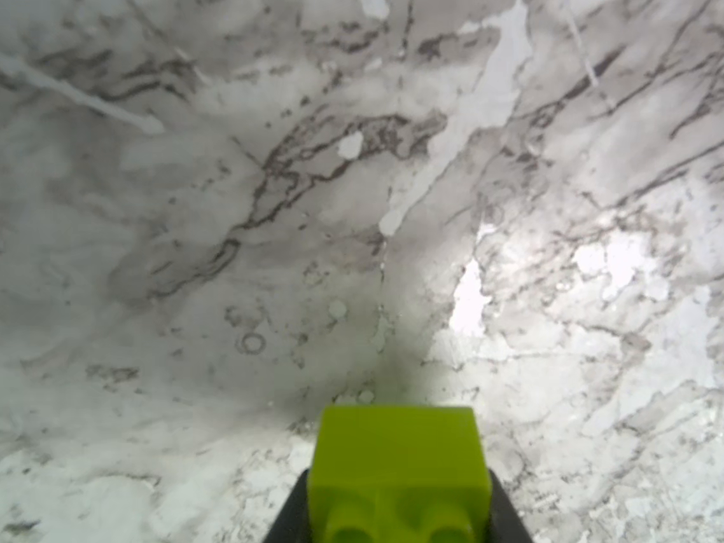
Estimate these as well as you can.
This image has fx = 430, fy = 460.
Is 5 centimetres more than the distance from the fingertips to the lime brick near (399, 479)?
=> yes
